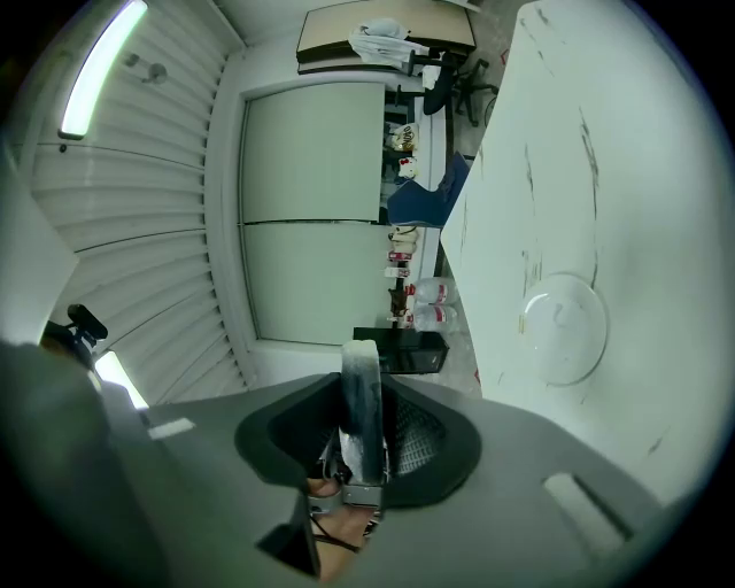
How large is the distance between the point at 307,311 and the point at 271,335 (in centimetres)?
86.3

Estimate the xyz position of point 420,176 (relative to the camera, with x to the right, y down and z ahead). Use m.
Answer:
(0.693, -1.390, 1.809)

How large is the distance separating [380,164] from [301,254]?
5.120ft

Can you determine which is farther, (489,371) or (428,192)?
(428,192)

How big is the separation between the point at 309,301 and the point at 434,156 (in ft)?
8.401

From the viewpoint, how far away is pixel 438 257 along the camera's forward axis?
2.111 meters

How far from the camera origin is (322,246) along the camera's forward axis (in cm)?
225.3

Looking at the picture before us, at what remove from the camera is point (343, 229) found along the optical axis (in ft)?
7.172

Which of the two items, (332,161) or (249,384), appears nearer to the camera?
(332,161)

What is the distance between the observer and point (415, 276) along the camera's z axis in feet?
7.212

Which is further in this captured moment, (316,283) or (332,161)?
(316,283)

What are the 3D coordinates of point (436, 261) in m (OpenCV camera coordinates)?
(0.951, -0.391, 2.123)

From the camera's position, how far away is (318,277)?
2.394 meters

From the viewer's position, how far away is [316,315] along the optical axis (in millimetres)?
2593

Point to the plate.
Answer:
[562,331]

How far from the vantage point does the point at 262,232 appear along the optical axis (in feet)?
7.087

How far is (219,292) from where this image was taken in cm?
209.2

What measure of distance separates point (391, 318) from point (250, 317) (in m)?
2.250
